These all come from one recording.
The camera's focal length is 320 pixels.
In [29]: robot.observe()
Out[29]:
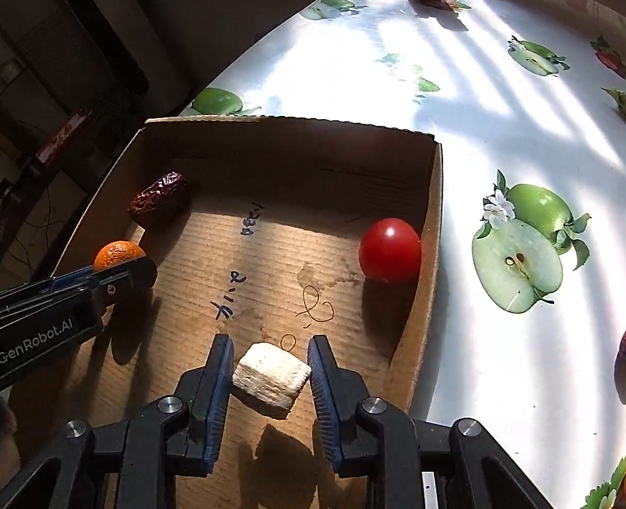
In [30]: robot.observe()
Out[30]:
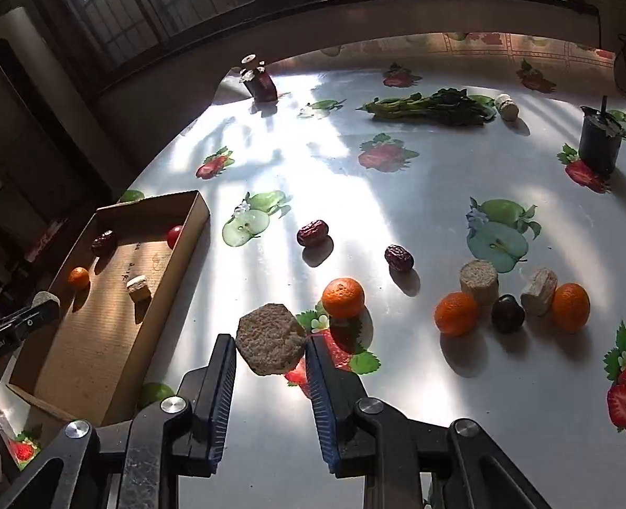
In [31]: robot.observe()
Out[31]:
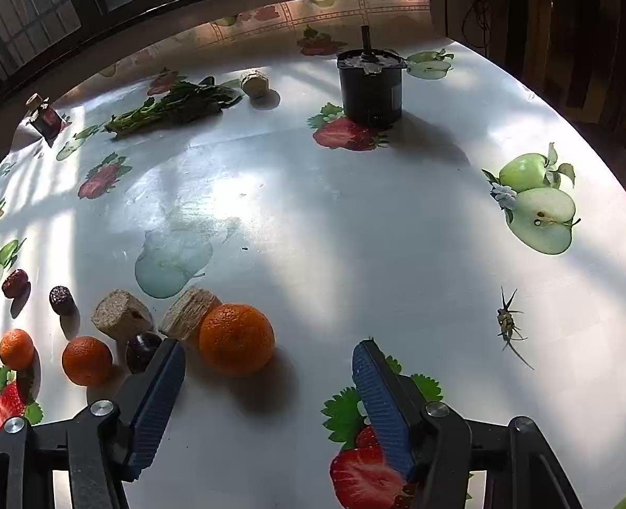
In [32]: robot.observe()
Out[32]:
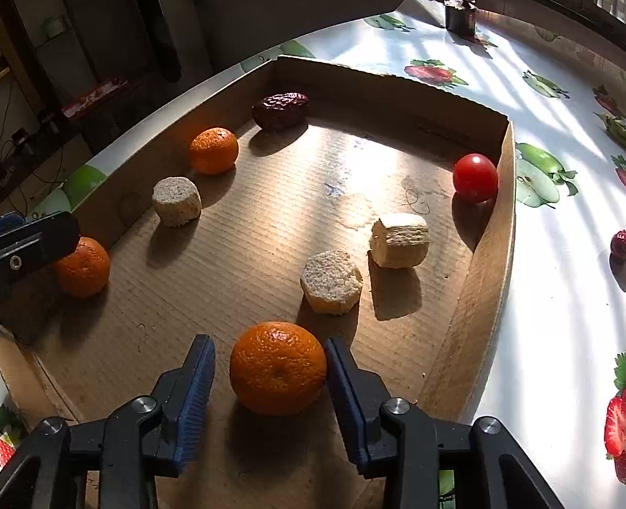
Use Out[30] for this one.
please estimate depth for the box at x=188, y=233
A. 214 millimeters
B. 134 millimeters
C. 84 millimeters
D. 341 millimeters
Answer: D
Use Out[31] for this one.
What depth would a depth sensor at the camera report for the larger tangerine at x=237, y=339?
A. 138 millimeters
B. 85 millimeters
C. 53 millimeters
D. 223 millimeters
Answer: A
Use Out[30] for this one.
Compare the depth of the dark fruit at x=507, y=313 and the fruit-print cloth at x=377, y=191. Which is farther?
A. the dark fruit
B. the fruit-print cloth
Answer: B
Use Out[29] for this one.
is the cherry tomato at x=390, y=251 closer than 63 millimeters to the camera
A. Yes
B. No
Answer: B
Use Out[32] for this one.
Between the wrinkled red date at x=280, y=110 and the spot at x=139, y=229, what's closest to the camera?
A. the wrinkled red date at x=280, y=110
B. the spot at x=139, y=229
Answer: B
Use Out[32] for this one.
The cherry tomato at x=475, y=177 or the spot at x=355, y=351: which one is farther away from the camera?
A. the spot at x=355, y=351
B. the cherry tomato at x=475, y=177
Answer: B
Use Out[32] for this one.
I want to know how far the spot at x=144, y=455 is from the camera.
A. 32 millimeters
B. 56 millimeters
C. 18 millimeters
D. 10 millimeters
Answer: B
